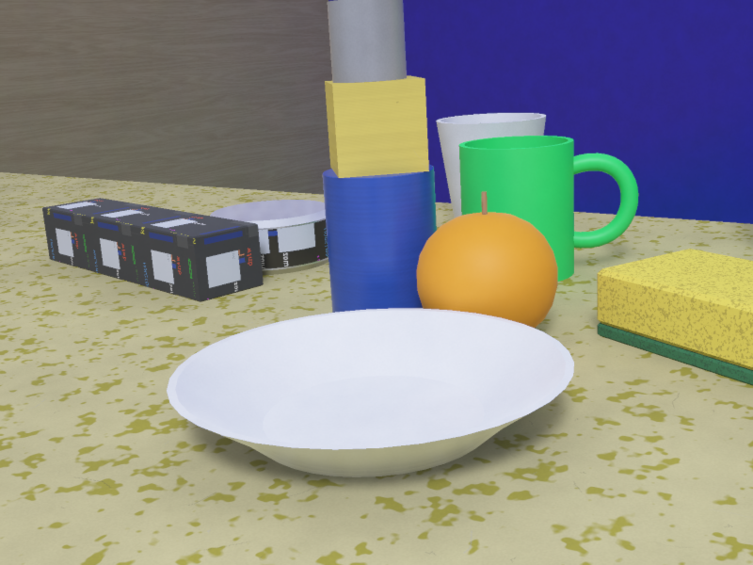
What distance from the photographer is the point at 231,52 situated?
4.02m

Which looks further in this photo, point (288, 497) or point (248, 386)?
point (248, 386)

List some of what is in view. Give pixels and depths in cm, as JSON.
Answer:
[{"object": "box", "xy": [156, 247], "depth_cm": 56.5}, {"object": "mug", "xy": [542, 188], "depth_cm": 52.4}]

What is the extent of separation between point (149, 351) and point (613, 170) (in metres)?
0.28

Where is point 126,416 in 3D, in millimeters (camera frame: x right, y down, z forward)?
(-100, 54, 379)

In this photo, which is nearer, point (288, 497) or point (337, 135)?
point (288, 497)

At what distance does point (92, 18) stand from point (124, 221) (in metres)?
3.21

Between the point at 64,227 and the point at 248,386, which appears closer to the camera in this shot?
the point at 248,386

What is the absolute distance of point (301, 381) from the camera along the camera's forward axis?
1.277 feet

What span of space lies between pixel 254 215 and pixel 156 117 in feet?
10.95

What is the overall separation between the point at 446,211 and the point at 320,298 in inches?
10.47

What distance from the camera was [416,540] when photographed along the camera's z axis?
10.77 inches

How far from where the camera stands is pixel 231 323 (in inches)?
19.63

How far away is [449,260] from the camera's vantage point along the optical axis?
415mm

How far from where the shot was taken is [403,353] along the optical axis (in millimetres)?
404

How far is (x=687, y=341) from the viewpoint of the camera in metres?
0.40

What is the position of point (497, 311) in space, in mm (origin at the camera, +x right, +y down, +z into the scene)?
(53, 12, 412)

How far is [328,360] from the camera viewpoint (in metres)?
0.40
